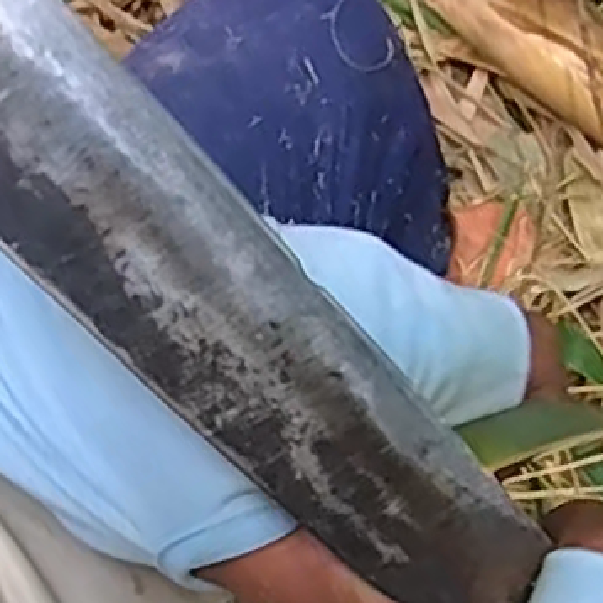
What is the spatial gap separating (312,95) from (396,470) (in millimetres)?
327

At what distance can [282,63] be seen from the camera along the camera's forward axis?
1.620ft

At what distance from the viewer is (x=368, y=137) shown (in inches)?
20.70

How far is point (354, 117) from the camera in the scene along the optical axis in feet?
1.690

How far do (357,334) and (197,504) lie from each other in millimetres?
52

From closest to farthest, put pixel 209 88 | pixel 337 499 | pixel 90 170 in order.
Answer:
1. pixel 90 170
2. pixel 337 499
3. pixel 209 88

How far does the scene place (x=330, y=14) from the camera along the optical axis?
50.5 centimetres

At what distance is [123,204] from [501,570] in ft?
0.363

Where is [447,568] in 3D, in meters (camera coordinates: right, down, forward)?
(0.031, 0.056, 0.209)

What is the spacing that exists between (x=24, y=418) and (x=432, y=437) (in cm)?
9.0

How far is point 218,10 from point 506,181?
23.25 inches

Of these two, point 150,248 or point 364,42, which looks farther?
point 364,42

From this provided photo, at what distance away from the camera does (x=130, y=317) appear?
0.182 meters

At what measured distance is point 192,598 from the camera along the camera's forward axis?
280 mm

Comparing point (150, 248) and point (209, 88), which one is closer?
point (150, 248)

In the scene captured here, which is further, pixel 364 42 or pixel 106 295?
pixel 364 42

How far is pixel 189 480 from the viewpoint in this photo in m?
0.209

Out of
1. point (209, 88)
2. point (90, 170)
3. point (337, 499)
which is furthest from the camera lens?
point (209, 88)

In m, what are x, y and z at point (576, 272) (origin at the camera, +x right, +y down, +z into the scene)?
(0.262, -0.027, 0.974)

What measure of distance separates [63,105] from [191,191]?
0.086 feet

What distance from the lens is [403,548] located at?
8.05 inches

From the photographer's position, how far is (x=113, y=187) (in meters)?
0.176

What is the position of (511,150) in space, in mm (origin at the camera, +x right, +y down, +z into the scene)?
(215, -153, 1055)
